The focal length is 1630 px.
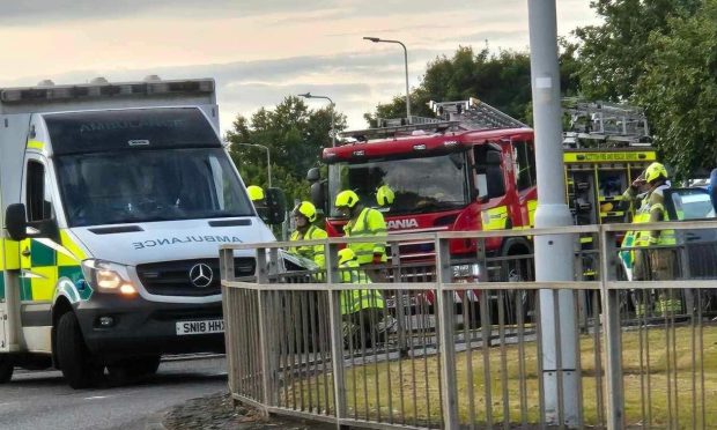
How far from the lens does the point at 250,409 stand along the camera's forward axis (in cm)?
1140

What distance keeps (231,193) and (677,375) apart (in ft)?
31.7

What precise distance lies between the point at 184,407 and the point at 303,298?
2644 millimetres

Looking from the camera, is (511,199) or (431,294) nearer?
(431,294)

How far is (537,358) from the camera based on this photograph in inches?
301

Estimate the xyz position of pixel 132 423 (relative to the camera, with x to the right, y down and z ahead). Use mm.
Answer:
(-1628, 1503, 11734)

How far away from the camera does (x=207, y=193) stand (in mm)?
15773

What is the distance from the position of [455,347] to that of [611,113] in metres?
20.4

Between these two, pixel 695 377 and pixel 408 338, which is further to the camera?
pixel 408 338

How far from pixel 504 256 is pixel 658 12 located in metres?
56.1

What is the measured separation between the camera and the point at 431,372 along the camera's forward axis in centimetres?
859

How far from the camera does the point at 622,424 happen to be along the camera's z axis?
705 cm

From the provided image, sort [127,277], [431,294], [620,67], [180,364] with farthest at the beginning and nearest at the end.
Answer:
[620,67]
[180,364]
[127,277]
[431,294]

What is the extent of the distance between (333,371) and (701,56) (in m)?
36.3

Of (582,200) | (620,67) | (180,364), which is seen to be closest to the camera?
(180,364)

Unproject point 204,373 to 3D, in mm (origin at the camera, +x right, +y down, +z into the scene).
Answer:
(-1620, 1668, 17094)

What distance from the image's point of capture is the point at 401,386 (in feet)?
29.3

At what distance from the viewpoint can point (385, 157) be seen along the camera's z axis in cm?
2183

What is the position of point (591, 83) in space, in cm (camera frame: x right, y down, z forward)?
(897, -505, 6269)

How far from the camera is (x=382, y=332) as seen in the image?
9047mm

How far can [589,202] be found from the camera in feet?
84.7

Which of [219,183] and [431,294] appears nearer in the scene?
[431,294]

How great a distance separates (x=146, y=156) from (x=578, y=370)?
900 centimetres
